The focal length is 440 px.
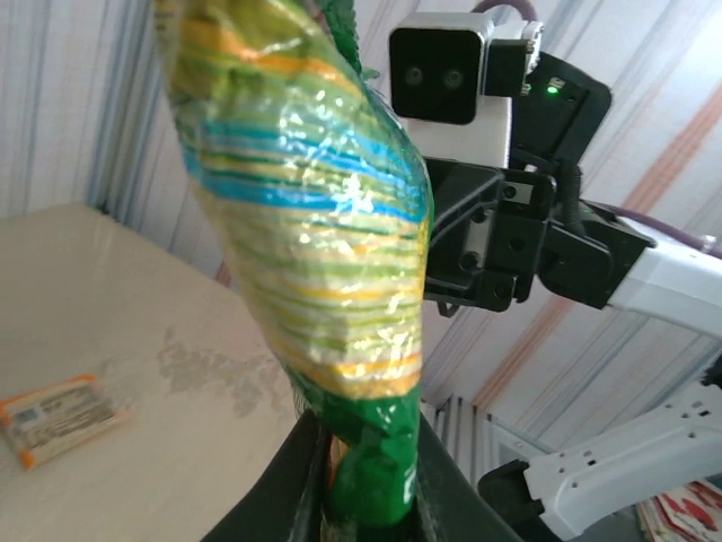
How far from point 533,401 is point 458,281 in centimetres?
65.6

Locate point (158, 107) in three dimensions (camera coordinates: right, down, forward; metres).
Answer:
(-0.339, -0.274, 0.747)

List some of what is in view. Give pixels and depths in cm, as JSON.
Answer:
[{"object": "small orange-edged packet", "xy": [56, 417], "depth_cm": 43.4}]

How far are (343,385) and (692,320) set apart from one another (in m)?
0.350

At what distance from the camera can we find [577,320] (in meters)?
0.693

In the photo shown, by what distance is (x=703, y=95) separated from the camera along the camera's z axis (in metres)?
0.561

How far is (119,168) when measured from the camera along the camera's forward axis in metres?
0.787

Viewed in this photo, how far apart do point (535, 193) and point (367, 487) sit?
0.592 feet

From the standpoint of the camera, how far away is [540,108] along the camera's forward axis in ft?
0.874

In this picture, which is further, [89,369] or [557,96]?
[89,369]

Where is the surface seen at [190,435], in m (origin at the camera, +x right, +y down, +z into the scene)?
(-0.189, 0.190, 0.497)

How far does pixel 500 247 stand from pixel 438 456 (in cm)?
16.0

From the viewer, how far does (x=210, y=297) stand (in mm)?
716

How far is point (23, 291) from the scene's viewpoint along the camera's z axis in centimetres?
55.7

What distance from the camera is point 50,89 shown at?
0.617 m

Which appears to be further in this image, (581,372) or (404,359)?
(581,372)

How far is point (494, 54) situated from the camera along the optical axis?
19.2cm

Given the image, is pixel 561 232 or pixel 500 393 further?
pixel 500 393
